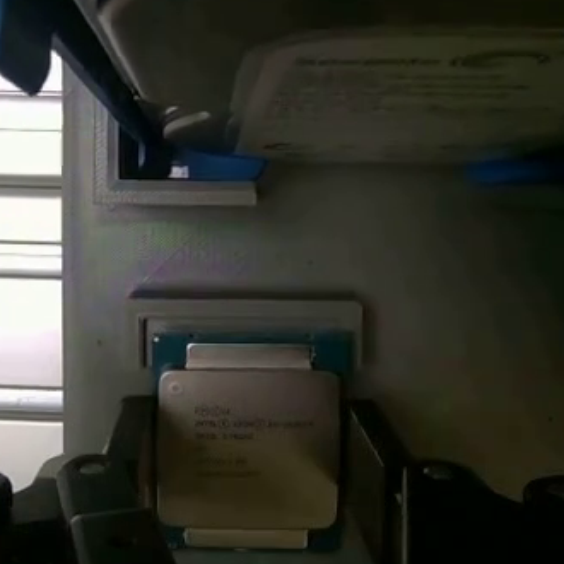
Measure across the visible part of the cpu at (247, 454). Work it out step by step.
Real span ≈ 4.4 cm
Edge pixels: (247, 342), (247, 547)
Span in the image = 547 − 342 = 205 px
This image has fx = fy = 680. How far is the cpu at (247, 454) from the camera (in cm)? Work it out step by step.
Depth = focal length × real span ÷ span in the image = 680 × 4.4 ÷ 205 = 14.6 cm
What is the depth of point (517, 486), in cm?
17.4
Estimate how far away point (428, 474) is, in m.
0.108
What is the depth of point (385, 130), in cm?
10.6
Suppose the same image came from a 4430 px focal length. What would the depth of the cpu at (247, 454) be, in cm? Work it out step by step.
Depth = focal length × real span ÷ span in the image = 4430 × 4.4 ÷ 205 = 95.1 cm
